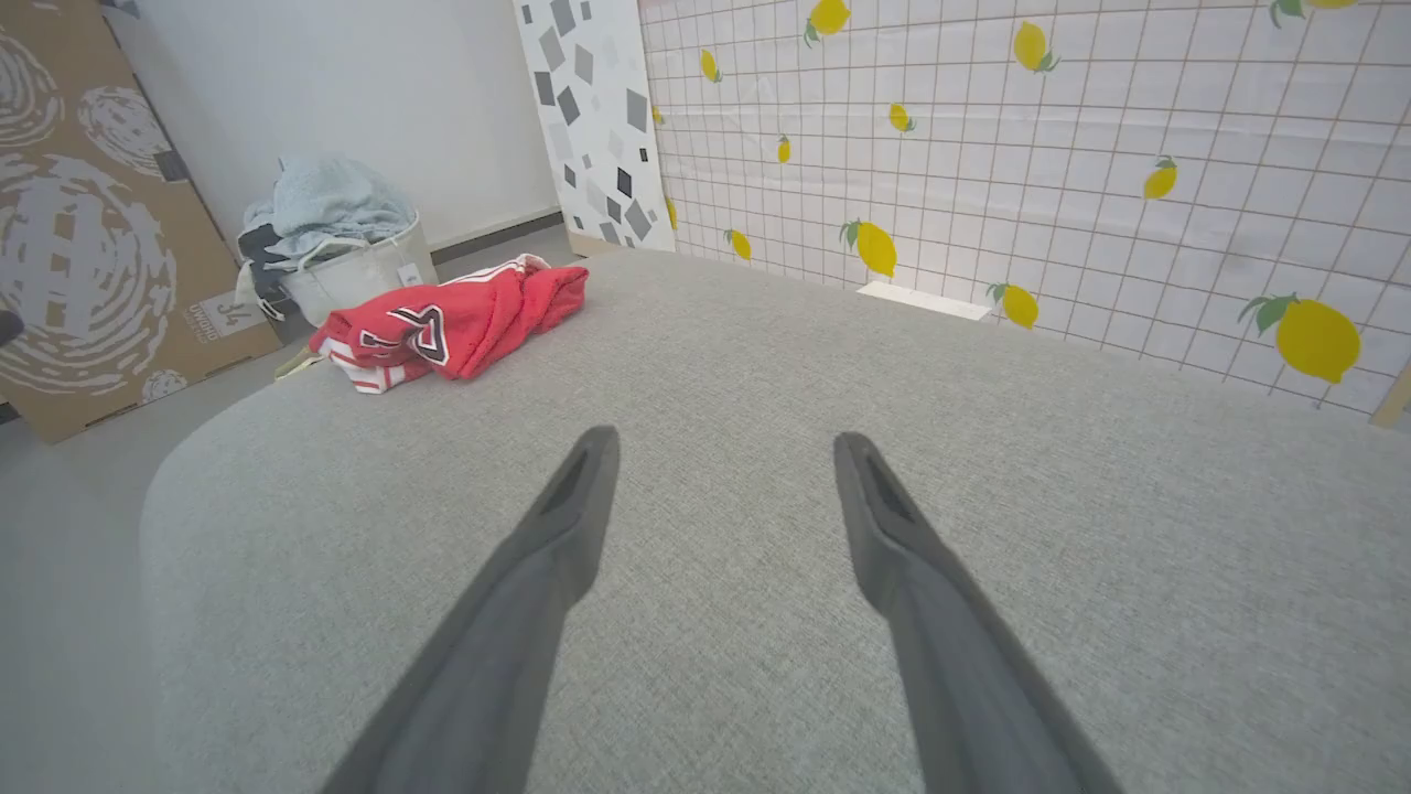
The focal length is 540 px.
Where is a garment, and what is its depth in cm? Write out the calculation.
Position in the image: (448, 326)
Opposite edges: (333, 362), (583, 291)
Span in pixels = √((583 - 333)² + (362 - 291)²) = 260 px
Real span ≈ 19.4 cm
Distance = focal length · real span / span in pixels = 540 · 19.4 / 260 = 40.3 cm
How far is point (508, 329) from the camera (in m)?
0.41
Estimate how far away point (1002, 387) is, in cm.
30.6
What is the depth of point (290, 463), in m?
0.34
